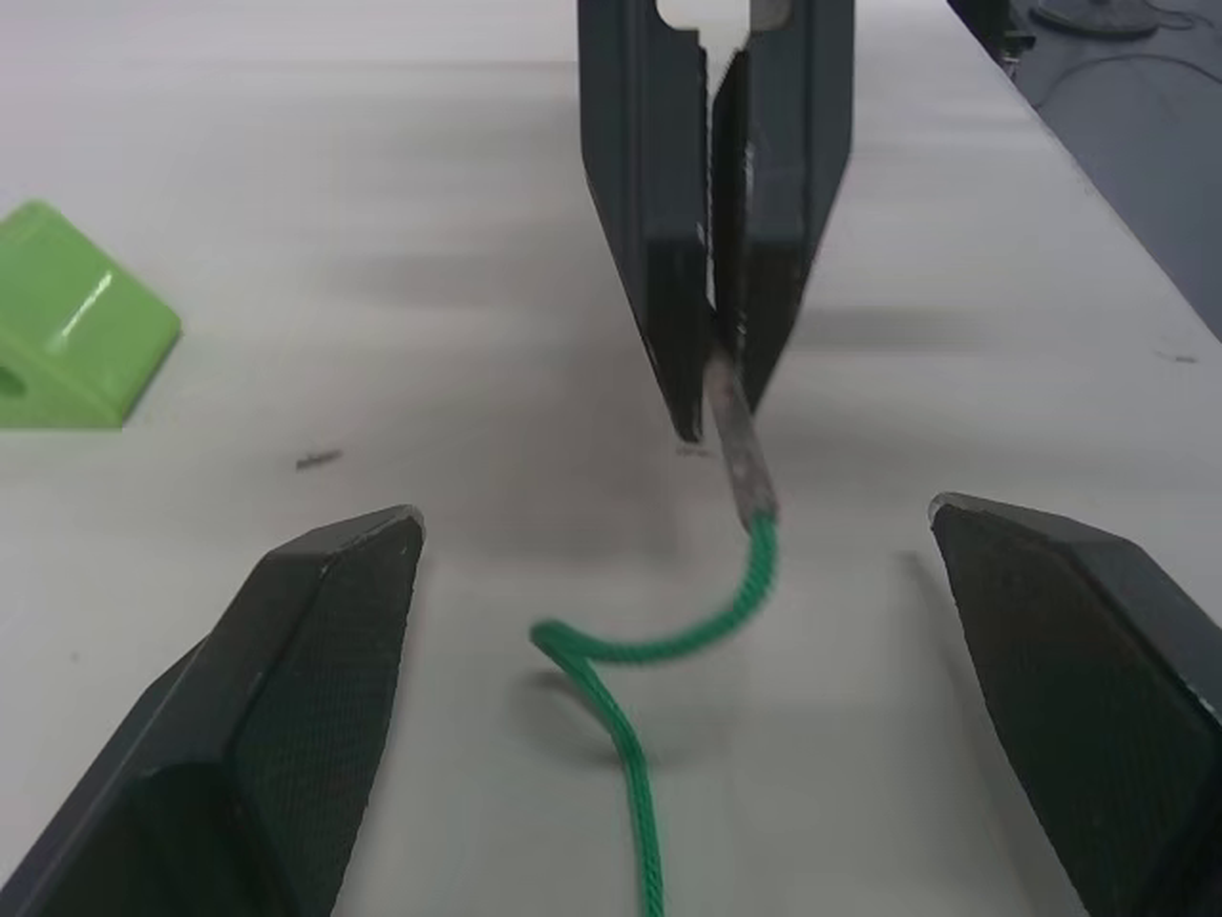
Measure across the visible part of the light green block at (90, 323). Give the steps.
Real size ≈ 3.4 cm
Opposite edges: (90, 243), (90, 426)
Size in the image = 426 - 243 = 183 px
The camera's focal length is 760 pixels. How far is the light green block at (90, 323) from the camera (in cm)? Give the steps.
Depth = focal length · real size / size in the image = 760 · 3.4 / 183 = 14.1 cm
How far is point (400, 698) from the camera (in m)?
0.095
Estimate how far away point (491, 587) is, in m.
0.106
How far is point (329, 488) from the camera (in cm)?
12.1
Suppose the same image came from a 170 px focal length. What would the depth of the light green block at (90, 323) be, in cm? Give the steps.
Depth = focal length · real size / size in the image = 170 · 3.4 / 183 = 3.2 cm
